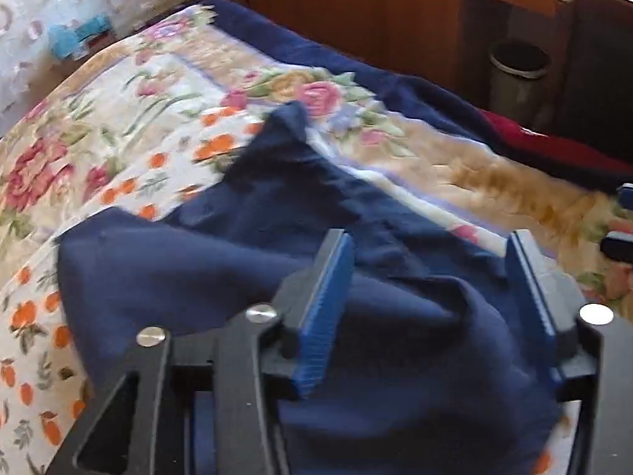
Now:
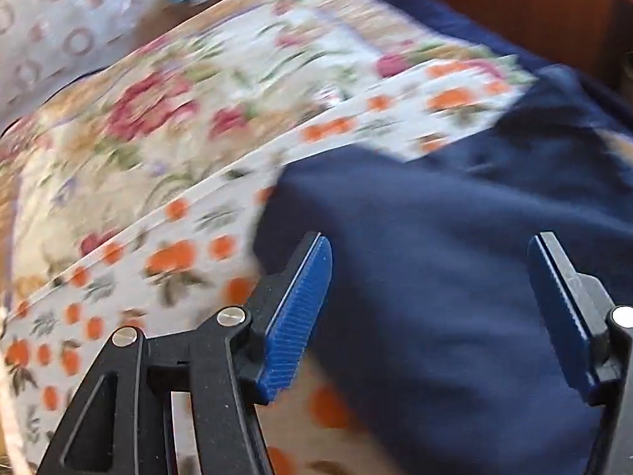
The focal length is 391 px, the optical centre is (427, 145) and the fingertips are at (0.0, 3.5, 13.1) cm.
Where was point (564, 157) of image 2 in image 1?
[278, 197]
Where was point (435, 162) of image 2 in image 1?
[176, 215]
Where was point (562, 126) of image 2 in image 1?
[284, 163]
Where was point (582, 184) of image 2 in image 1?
[295, 223]
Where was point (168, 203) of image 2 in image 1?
[20, 270]
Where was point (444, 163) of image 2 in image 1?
[179, 216]
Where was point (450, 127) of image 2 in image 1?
[210, 174]
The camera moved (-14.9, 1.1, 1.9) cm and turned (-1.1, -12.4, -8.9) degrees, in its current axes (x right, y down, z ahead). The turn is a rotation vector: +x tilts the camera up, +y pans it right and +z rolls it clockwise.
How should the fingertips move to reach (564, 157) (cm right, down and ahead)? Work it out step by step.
Same point in image 1: (278, 197)
Lens distortion: small
With the camera's turn undone = (278, 197) rotated by (1.1, 12.4, 8.9) degrees = (364, 171)
Parallax in x = 364 - 564 = -200 px
Pixels from centre = 364 - 427 = -63 px
Depth = (focal length * move right - pixels from centre * move ahead) / parallax = (391 * (-14.9) - (-63) * 1.9) / (-200) = (-5825.9 - (-119.7)) / (-200) = -5706.2 / (-200) = 28.5 cm
Right of the camera ~ 10.4 cm
Down from the camera ~ 0.9 cm
From the fingertips = (right, down, depth) - fingertips = (10.4, 0.9, 28.5) - (0.0, 3.5, 13.1) = (10.4, -2.6, 15.4) cm
Is that point where the fingertips would close? no
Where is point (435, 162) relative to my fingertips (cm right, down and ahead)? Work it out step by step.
Same point in image 1: (176, 215)
Lens distortion: too large to triangulate
Estimated depth ~ 28.5 cm
Right of the camera = (x - centre x) * depth / focal length = (435 - 427) * 28.5 / 391 = 0.6 cm
Down from the camera = (y - centre y) * depth / focal length = (162 - 145) * 28.5 / 391 = 1.2 cm
From the fingertips = (right, down, depth) - fingertips = (0.6, 1.2, 28.5) - (0.0, 3.5, 13.1) = (0.6, -2.3, 15.4) cm
Is that point where the fingertips would close? no
